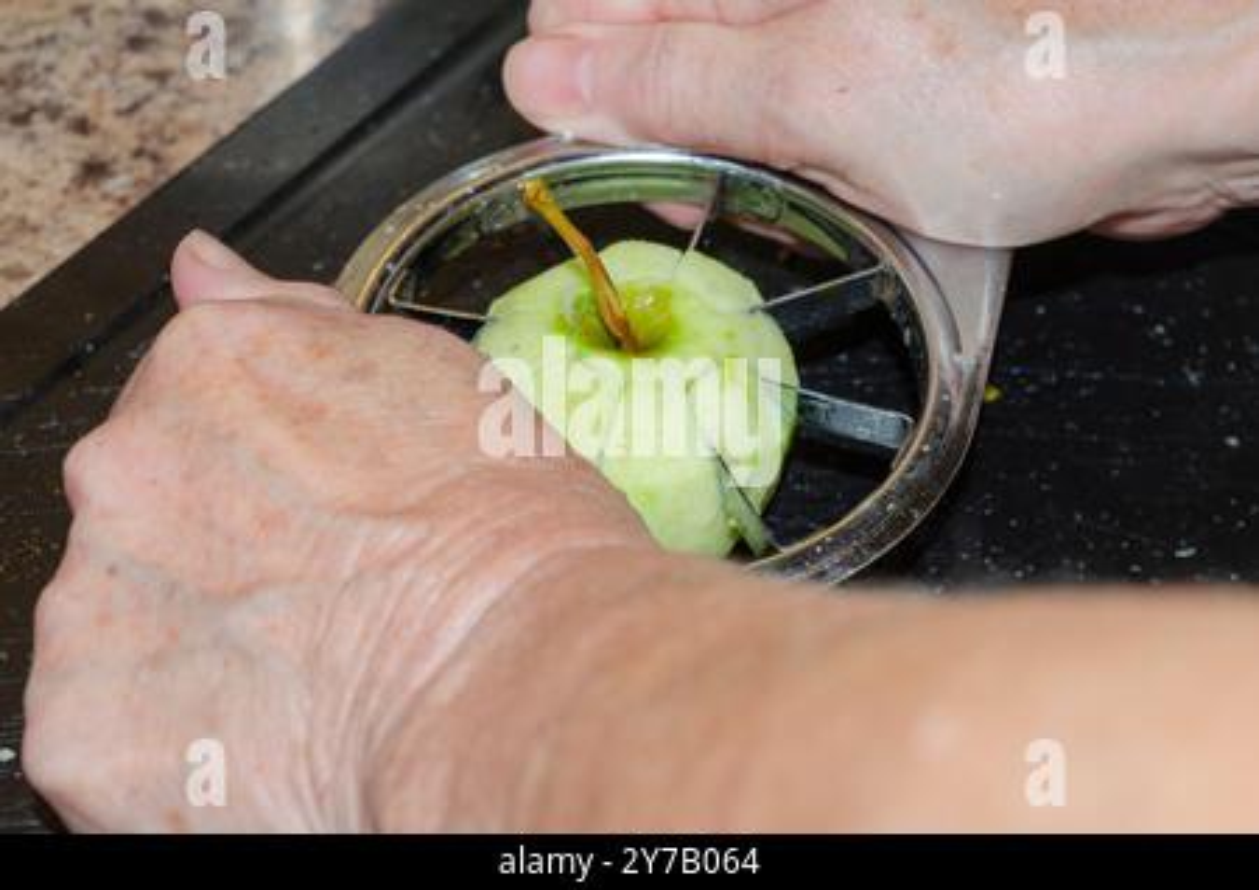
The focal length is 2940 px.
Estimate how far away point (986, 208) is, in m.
0.529
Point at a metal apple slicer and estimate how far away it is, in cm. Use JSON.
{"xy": [809, 281], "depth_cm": 57.1}
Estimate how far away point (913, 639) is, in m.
0.360
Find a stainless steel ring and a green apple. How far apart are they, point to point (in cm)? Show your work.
Stainless steel ring: pixel (793, 205), depth: about 55.2 cm
Green apple: pixel (658, 384), depth: about 50.9 cm
Offset in the image plane: about 4.3 cm
Depth offset = 55.2 - 50.9 = 4.3 cm
Distance = sqrt(offset in the image plane^2 + depth offset^2) = sqrt(4.3^2 + 4.3^2) = 6.1 cm
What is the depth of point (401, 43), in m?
0.612
